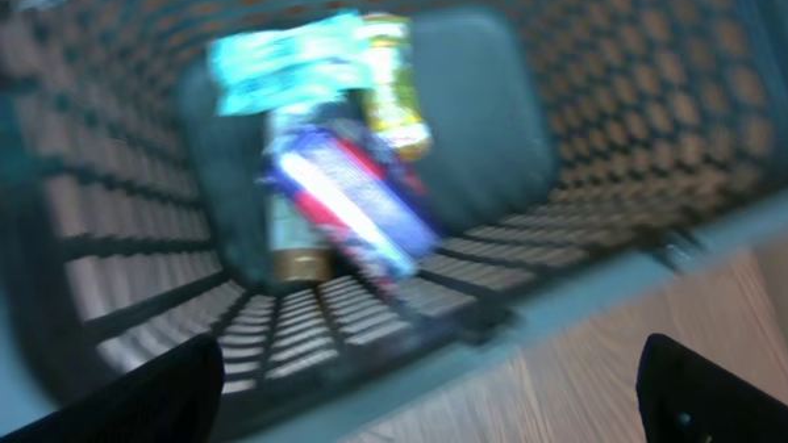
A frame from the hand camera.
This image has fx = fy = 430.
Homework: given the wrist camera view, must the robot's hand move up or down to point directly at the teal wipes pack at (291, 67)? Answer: up
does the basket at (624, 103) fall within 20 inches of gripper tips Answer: Yes.
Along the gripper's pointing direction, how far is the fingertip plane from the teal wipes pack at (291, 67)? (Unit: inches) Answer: 12.8
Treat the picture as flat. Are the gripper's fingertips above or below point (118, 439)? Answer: Above.
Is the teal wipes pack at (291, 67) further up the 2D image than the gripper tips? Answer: Yes.
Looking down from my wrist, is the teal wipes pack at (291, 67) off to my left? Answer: Yes.
